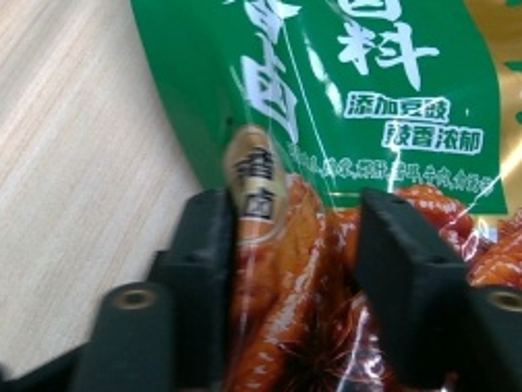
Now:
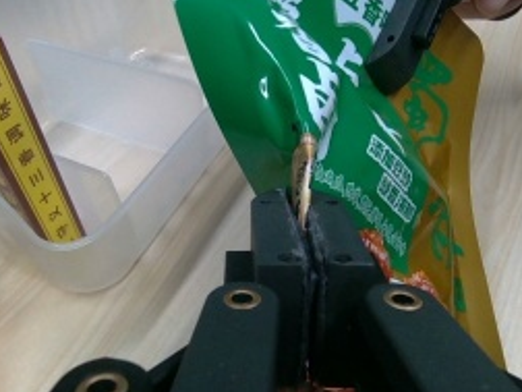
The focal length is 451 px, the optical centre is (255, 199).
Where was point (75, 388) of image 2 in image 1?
on the gripper
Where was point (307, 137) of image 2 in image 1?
moved
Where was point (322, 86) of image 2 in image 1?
moved
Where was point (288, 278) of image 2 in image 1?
on the gripper
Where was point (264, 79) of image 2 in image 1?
moved
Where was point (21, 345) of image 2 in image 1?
out of view
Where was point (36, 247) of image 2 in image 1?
out of view
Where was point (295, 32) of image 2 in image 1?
moved
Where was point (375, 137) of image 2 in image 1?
moved
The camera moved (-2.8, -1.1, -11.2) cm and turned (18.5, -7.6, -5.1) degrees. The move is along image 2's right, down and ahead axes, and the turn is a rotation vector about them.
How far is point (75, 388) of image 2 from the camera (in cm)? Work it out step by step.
In image 1: it moves with the camera, so can't triangulate
Depth by eye ≈ 5.7 cm
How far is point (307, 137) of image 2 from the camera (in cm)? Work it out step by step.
In image 1: it moved, so can't triangulate
Depth by eye ≈ 10.5 cm
